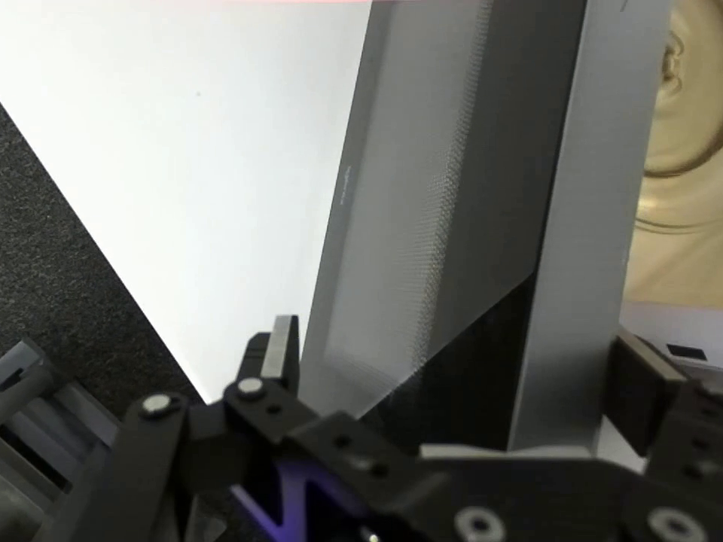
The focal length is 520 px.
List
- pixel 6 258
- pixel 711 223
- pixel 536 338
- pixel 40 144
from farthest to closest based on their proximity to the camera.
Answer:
pixel 6 258 → pixel 711 223 → pixel 40 144 → pixel 536 338

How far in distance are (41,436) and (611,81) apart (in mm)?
1215

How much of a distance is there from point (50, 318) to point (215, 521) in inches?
23.69

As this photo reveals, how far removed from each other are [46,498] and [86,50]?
0.906 m

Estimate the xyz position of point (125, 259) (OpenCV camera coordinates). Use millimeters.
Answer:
(-158, -8, 336)

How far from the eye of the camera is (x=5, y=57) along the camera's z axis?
313 mm

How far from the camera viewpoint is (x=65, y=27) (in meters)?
0.323

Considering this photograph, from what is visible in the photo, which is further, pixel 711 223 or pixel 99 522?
pixel 711 223

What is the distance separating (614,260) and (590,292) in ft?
0.037

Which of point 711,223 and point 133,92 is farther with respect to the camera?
point 711,223

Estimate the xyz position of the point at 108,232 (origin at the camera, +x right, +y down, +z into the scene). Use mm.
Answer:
(-167, -26, 333)

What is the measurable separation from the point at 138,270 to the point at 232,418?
261 millimetres

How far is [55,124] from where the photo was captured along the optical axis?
0.322 meters

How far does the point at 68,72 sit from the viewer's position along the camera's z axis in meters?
0.324

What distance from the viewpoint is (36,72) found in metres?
0.318

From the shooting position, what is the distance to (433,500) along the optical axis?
76mm

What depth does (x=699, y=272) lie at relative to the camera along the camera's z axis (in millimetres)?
387

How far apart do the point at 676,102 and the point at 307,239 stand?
0.312m

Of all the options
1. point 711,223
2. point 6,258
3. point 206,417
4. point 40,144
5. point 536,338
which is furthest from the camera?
point 6,258

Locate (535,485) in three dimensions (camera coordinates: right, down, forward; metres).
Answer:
(0.028, 0.034, 0.084)

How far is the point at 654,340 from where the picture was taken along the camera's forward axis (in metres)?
0.397

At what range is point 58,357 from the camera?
3.723 feet

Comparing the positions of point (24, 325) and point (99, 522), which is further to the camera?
point (24, 325)
